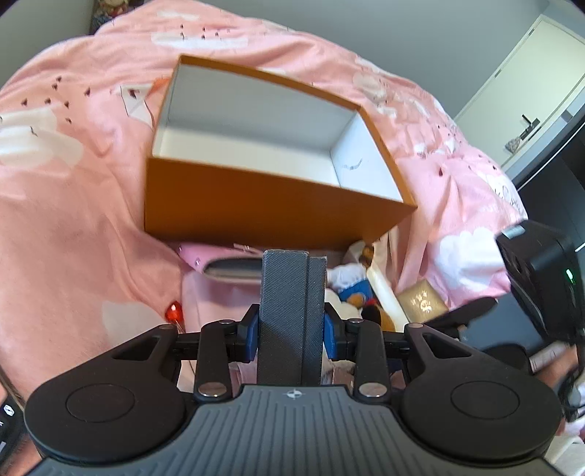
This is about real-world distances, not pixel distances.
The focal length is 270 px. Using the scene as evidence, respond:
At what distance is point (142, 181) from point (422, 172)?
434 mm

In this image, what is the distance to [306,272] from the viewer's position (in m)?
0.131

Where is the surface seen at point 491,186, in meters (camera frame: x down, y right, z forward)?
(-0.135, 0.462, 0.502)

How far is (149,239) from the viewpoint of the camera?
245 mm

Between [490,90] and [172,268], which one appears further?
[490,90]

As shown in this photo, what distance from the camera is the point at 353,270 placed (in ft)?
1.001

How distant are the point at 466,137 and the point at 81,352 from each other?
9.303 feet

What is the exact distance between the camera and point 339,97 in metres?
0.375

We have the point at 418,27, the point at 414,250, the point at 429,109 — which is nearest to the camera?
the point at 414,250

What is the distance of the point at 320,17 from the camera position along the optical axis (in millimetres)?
1441

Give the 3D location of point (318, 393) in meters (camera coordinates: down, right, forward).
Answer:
(0.037, 0.006, 0.061)

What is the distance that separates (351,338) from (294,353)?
0.032 metres

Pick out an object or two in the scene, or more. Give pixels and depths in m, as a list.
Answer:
- pink wallet [226, 269]: 0.210 m
- red heart charm [173, 313]: 0.224 m
- open orange box [274, 205]: 0.249 m
- dark grey textured case [290, 293]: 0.128 m

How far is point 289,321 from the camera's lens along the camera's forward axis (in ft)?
0.411

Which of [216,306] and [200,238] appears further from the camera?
[200,238]

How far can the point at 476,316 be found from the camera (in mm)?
191

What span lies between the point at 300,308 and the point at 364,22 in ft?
7.230

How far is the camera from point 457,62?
5.468 feet
